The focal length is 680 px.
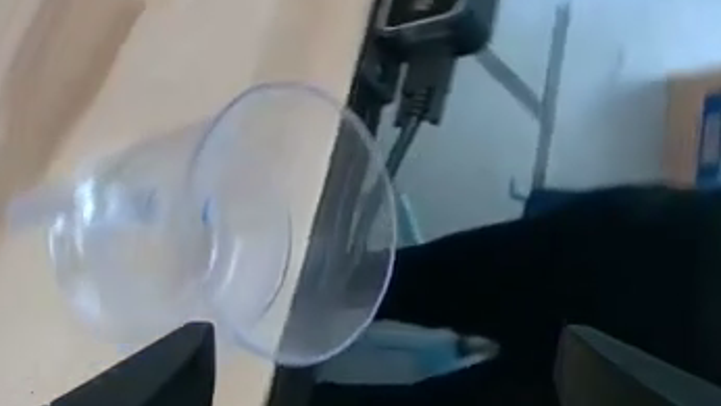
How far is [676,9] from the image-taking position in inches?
125.53

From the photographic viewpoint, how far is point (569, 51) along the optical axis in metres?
2.435

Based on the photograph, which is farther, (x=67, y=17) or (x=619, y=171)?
(x=619, y=171)

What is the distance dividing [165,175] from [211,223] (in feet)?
0.082

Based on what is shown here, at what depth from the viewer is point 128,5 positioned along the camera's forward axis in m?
0.237

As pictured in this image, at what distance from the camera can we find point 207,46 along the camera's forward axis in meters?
0.259

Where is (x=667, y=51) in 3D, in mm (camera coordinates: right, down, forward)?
(1362, -672, 3074)

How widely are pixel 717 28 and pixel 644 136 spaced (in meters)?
1.165

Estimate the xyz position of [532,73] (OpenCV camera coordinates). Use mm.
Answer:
(554, -416, 2232)

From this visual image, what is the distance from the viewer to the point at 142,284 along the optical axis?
0.228 meters

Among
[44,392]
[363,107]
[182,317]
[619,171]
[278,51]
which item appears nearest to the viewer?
[44,392]

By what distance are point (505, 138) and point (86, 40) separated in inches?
75.97

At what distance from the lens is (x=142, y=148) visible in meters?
0.234

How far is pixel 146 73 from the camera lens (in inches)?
9.41

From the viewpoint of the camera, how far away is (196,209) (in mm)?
247

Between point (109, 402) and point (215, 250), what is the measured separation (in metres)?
0.179

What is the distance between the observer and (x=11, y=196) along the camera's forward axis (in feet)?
0.656

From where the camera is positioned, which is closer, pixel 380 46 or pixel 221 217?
pixel 221 217

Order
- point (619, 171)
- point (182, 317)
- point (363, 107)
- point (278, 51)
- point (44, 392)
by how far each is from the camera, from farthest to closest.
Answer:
point (619, 171) → point (363, 107) → point (278, 51) → point (182, 317) → point (44, 392)

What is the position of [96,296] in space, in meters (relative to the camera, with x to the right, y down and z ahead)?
(-0.086, 0.031, 0.216)

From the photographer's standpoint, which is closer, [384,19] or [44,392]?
[44,392]

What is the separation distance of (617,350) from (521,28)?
225.1 cm
